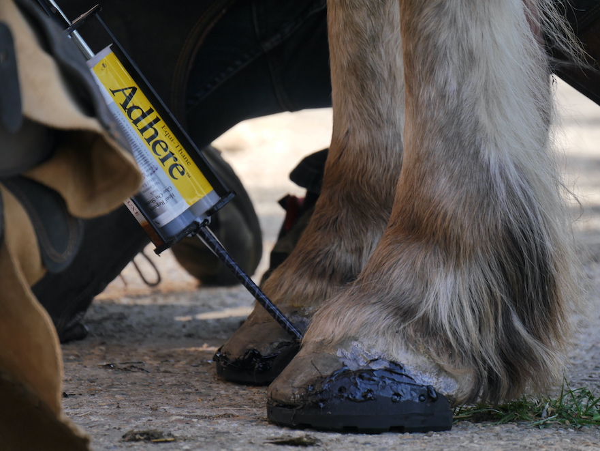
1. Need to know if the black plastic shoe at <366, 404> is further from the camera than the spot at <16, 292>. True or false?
True.
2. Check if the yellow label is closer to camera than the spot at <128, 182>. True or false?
False.
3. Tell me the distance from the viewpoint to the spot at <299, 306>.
I'd estimate 1065 mm.
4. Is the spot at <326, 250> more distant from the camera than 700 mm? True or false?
True.
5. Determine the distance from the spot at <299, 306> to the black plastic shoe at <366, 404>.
Around 206 mm, point to point.
